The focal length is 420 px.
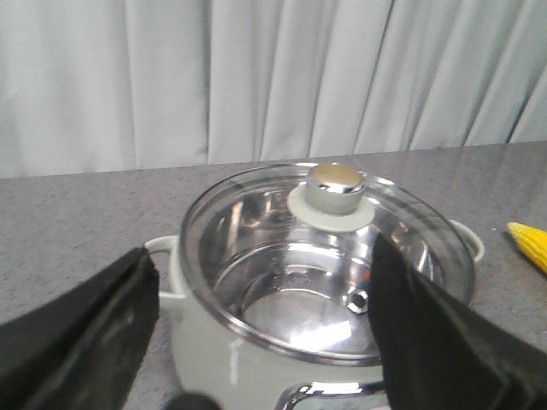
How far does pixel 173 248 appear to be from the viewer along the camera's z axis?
336 mm

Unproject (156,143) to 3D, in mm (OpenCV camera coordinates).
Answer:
(-187, -67, 669)

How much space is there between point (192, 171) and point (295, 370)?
489 millimetres

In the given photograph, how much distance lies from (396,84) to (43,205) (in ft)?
1.980

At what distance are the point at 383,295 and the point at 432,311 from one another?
0.022 meters

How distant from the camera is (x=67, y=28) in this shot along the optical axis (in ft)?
1.796

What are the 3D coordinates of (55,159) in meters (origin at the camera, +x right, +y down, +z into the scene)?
(-0.331, -0.041, 0.638)

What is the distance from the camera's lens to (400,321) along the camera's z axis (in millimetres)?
96

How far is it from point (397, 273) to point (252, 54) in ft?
1.907

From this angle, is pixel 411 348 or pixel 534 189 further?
pixel 534 189

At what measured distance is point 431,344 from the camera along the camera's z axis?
3.31 inches

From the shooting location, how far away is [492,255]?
22.58 inches

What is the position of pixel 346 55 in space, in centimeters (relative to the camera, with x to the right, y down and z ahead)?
(11.9, -21.4, 69.0)

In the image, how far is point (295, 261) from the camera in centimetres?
44.5

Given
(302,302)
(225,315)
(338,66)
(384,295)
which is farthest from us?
(338,66)

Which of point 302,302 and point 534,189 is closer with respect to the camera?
point 302,302

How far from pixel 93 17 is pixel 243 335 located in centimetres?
47.3

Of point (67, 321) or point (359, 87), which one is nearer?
point (67, 321)

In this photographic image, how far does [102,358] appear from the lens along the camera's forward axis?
0.081 meters

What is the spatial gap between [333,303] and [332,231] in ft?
0.450

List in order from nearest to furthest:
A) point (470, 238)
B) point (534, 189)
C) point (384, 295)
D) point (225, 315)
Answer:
point (384, 295), point (225, 315), point (470, 238), point (534, 189)

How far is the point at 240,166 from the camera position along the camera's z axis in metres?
0.726

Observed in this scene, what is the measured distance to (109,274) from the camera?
3.58 inches
